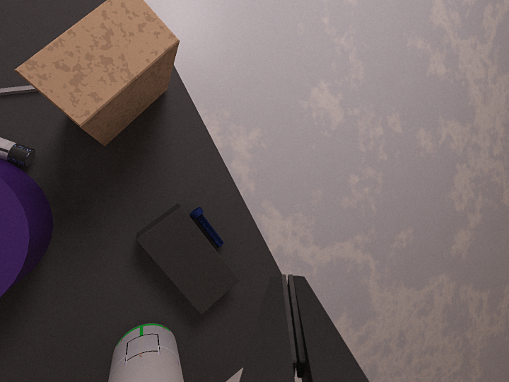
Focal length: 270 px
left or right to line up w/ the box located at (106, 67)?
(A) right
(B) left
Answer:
(B) left
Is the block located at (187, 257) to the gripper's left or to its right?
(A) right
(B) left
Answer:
(B) left
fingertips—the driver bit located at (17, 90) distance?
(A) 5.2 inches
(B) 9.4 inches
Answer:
(B) 9.4 inches
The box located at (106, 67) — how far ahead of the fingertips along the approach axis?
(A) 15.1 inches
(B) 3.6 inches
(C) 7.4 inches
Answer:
(B) 3.6 inches
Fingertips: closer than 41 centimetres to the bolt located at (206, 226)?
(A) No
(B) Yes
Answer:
(B) Yes
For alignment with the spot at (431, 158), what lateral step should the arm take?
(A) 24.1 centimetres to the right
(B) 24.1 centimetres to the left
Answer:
(A) 24.1 centimetres to the right
